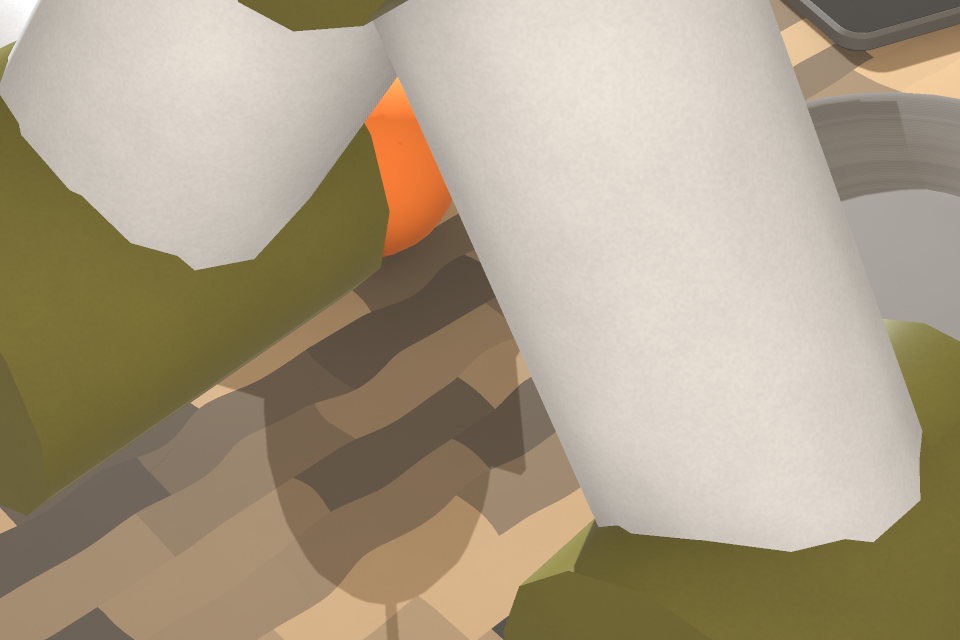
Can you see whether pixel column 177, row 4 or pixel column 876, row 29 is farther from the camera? pixel column 876, row 29
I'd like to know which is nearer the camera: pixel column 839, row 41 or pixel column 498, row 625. pixel column 498, row 625
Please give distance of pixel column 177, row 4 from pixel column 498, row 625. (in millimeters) 213 mm
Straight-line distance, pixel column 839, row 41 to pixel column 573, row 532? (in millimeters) 264 mm
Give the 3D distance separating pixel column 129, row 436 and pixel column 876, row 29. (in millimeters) 397 mm
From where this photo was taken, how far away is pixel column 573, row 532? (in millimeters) 438 mm
